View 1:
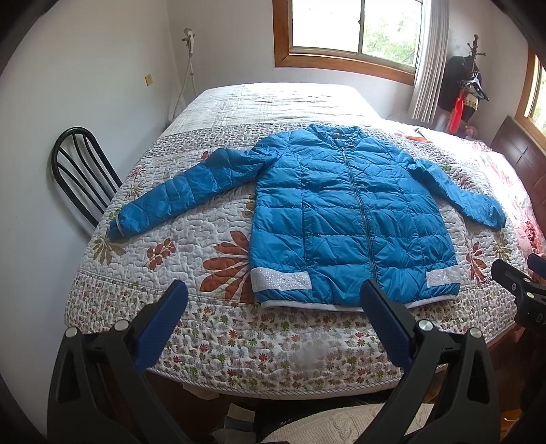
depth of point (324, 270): 13.2 inches
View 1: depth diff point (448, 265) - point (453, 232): -2.8 inches
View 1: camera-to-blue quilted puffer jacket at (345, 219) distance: 15.5 inches
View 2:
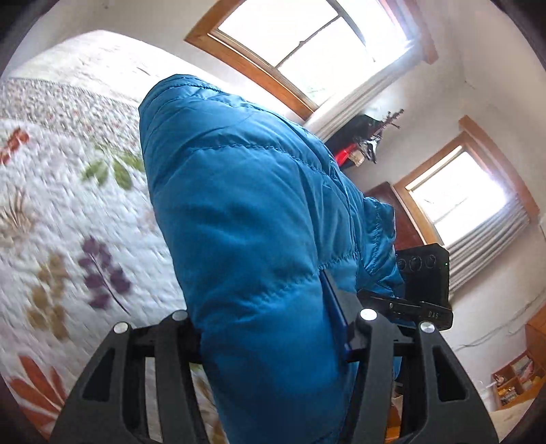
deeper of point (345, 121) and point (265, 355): point (345, 121)
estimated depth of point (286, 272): 3.1 inches
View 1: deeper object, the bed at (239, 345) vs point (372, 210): point (372, 210)
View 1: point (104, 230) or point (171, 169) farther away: point (171, 169)
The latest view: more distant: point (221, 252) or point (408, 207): point (408, 207)
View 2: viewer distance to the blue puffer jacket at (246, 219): 3.2 inches
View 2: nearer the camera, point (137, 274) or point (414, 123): point (137, 274)
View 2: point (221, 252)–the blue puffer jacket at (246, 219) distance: 0.6 inches
